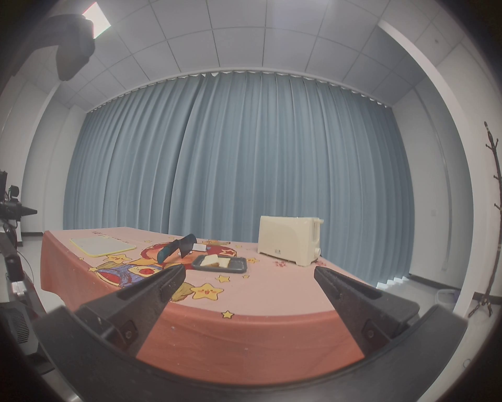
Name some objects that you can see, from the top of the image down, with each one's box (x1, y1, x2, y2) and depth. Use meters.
blue curtain: [64, 72, 414, 284], 1.350 m
cream toaster: [258, 216, 323, 266], 0.431 m
bread slice: [200, 254, 219, 267], 0.367 m
dark gray tray: [192, 255, 247, 273], 0.391 m
bread slice: [218, 257, 230, 268], 0.379 m

